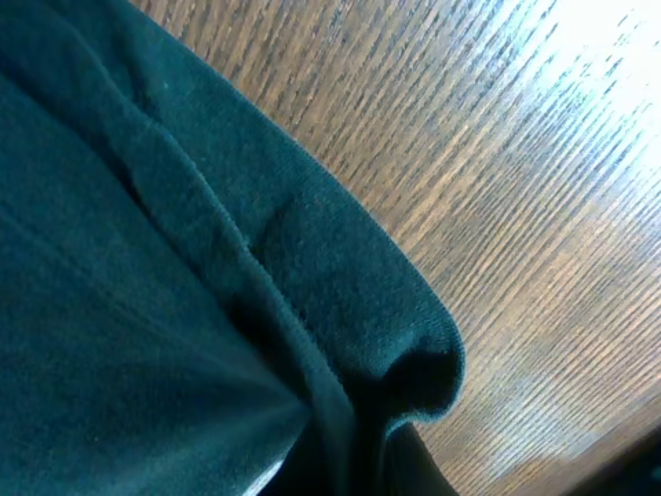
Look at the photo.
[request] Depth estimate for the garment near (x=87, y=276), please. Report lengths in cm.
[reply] Roughly 9.6 cm from the viewpoint.
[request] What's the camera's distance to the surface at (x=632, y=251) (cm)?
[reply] About 10.4 cm.
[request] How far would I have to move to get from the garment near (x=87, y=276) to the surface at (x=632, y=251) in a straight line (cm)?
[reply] Looks like 12.5 cm.
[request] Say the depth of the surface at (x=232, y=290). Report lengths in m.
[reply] It's about 0.099 m away.
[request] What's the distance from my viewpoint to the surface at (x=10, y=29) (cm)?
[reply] Estimated at 7.4 cm.
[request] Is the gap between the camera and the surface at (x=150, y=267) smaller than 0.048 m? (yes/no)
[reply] no
